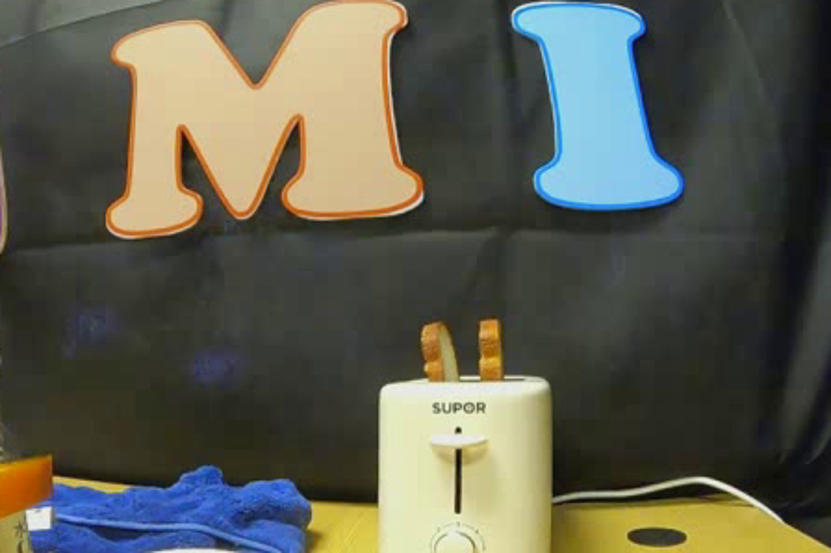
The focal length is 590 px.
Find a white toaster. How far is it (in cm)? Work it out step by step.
Position in the image: (468, 431)
Edges: (379, 482), (551, 482)
Size in pixels = 551 - 379 = 172 px
Actual size ≈ 12.4 cm
Distance from the camera = focal length * actual size / size in pixels = 590 * 12.4 / 172 = 42.5 cm
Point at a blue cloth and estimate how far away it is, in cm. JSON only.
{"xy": [203, 514], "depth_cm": 43.2}
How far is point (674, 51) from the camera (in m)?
0.545
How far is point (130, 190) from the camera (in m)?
0.647
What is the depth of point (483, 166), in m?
0.597
